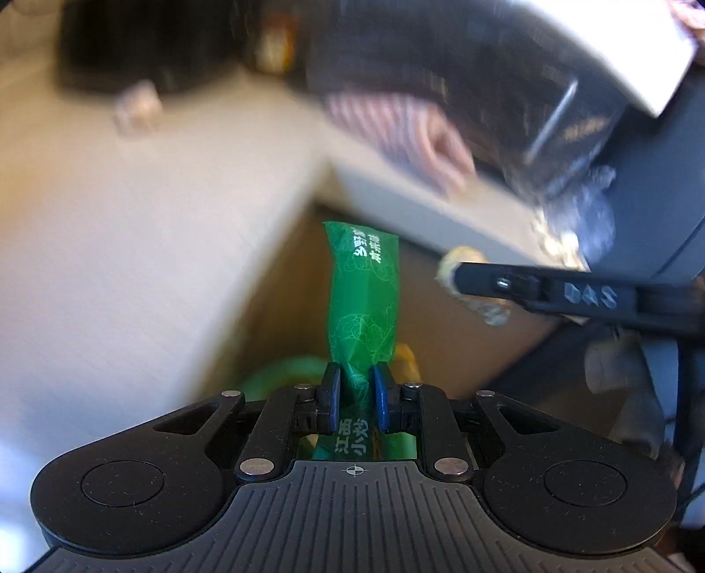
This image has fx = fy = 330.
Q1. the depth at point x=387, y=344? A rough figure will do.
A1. 15 centimeters

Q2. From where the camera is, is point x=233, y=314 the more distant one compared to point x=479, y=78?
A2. nope

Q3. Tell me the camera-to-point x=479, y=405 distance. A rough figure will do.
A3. 9 centimeters

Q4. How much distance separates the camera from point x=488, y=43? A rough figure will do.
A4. 31 centimeters

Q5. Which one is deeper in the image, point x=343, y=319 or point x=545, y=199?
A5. point x=545, y=199

